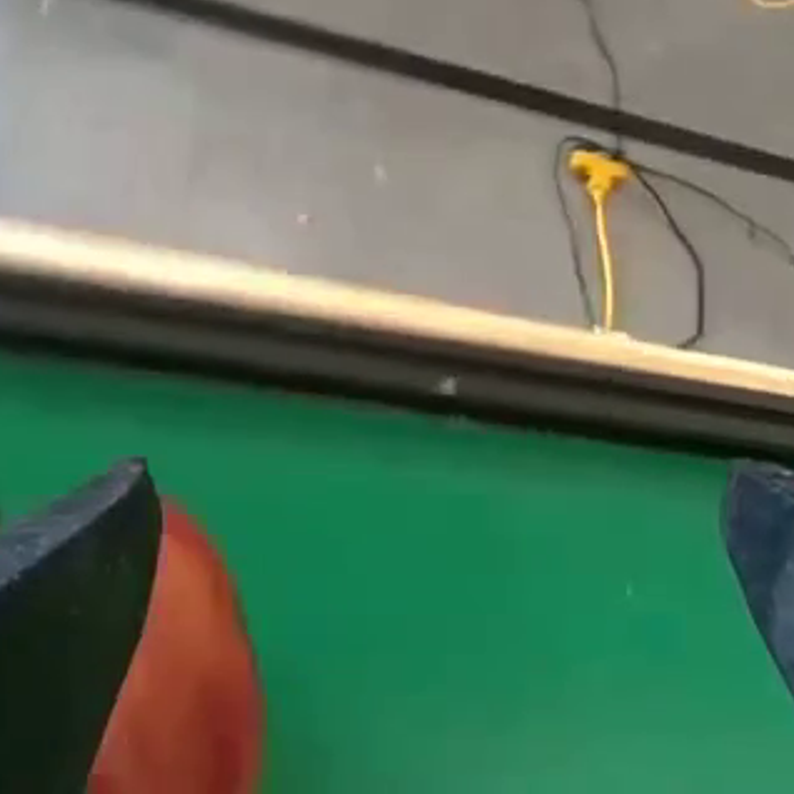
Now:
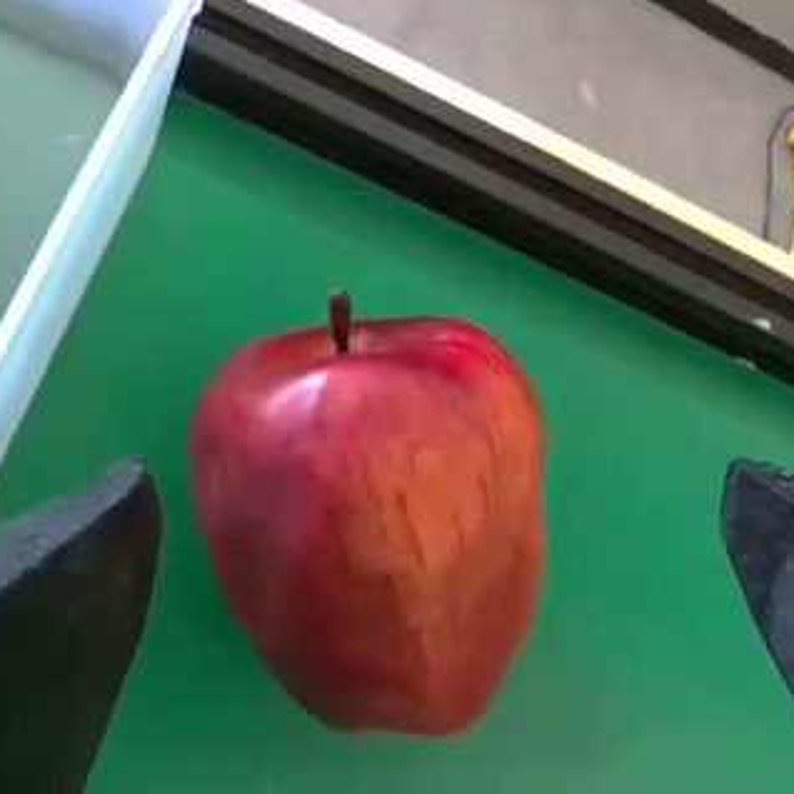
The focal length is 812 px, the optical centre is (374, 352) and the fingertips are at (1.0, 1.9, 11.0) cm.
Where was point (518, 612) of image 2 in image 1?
[240, 736]
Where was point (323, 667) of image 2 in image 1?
out of view
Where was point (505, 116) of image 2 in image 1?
[169, 274]
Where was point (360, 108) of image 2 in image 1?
[18, 302]
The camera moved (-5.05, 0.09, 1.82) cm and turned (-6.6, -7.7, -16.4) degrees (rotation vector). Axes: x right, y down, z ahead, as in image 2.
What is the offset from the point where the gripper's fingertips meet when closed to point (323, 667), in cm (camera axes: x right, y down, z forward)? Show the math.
In image 1: out of view, so can't triangulate
Depth by eye ≈ 13.4 cm
Right of the camera = (x − centre x) × depth / focal length = (323 − 374) × 13.4 / 812 = -0.8 cm
Down from the camera = (y − centre y) × depth / focal length = (667 − 352) × 13.4 / 812 = 5.2 cm
Offset = (right, down, depth) − fingertips = (-0.8, 5.2, 13.4) − (1.0, 1.9, 11.0) = (-1.8, 3.3, 2.4) cm
Between the fingers? no
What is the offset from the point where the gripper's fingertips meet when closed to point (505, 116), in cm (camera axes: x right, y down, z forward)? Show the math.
In image 1: (169, 274)
Lens distortion: small
Without the rotation = (169, 274) rotated by (6.6, 7.7, 16.4) degrees = (321, 142)
Disparity in x = 321 − 505 = -184 px
Pixels from centre = 321 − 374 = -53 px
Depth = (focal length × move right − pixels from centre × move ahead) / disparity = (812 × (-5.05) − (-53) × 1.82) / (-184) = (-4100.6 − (-96.46)) / (-184) = -4004.14 / (-184) = 21.8 cm
Right of the camera = (x − centre x) × depth / focal length = (505 − 374) × 21.8 / 812 = 3.5 cm
Down from the camera = (y − centre y) × depth / focal length = (116 − 352) × 21.8 / 812 = -6.3 cm
Offset = (right, down, depth) − fingertips = (3.5, -6.3, 21.8) − (1.0, 1.9, 11.0) = (2.5, -8.2, 10.8) cm
Between the fingers? no
